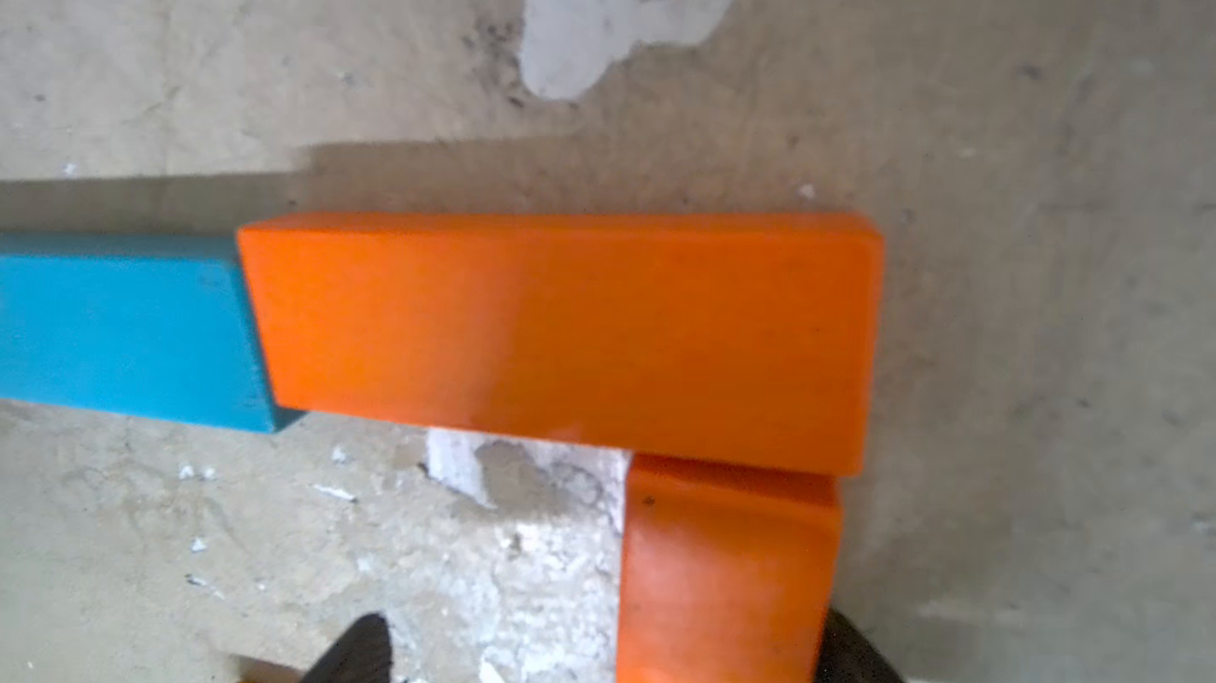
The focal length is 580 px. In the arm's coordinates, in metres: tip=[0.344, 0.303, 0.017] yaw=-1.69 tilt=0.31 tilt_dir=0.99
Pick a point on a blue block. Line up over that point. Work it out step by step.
Blue block: at (82, 321)
Spot straight below the gripper: (617, 591)
Error right in the image ≈ -0.094 m
Error up in the image ≈ 0.045 m
Image right, in the arm's axes = (cos(yaw), sin(yaw)) = (cos(-1.69), sin(-1.69)) = (-0.119, -0.993)
Image up, in the arm's axes = (-sin(yaw), cos(yaw)) = (0.993, -0.119)
Move = error right × image right + error up × image up = -0.094 × (-0.119, -0.993) + 0.045 × (0.993, -0.119) = (0.056, 0.088) m
Target = tip + move = (0.344, 0.303) + (0.056, 0.088) = (0.400, 0.391) m
Distance to move = √(0.056² + 0.088²) = 0.104 m
Lined up before the move (within 0.02 m)? 0.104 ≥ 0.02, so no
